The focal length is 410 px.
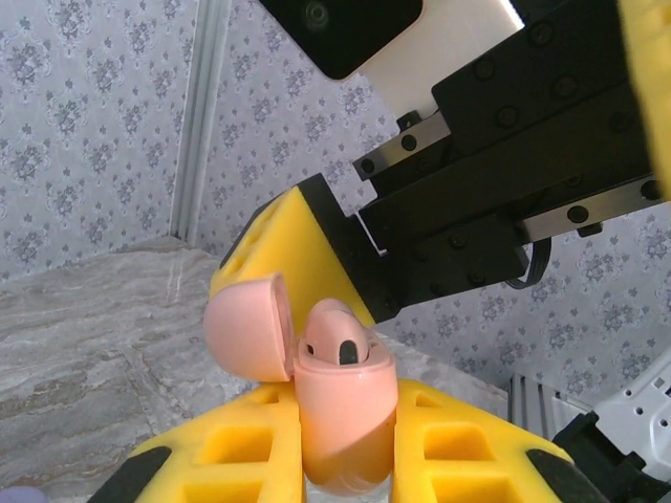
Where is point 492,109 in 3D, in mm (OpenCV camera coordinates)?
(45, -42, 120)

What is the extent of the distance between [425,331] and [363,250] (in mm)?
645

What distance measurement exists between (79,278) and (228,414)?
26.84 inches

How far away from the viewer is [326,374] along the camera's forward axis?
73 mm

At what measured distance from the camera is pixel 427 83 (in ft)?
0.45

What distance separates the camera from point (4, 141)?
53.4 cm

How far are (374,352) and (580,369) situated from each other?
0.74 metres

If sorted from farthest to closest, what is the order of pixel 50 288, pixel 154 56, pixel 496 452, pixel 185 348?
pixel 154 56, pixel 50 288, pixel 185 348, pixel 496 452

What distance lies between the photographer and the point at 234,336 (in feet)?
0.26

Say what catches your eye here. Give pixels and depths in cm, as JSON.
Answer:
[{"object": "wireless bluetooth earbuds", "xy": [336, 341], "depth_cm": 7.7}, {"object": "charging case", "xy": [343, 424], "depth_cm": 7.2}]

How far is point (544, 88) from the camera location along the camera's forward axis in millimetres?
111

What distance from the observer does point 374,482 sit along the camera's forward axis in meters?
0.08

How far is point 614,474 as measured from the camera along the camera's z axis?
346mm

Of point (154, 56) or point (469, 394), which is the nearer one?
point (469, 394)

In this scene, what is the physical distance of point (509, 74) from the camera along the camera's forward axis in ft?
0.38

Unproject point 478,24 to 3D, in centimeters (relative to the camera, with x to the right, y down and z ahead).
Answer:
(4.2, -7.0, 12.5)

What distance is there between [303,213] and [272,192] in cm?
69.7
